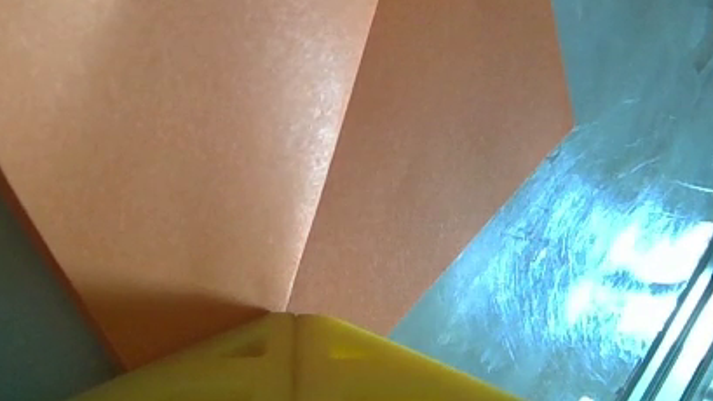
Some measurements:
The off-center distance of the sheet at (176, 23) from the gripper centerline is 1.3 centimetres to the left.
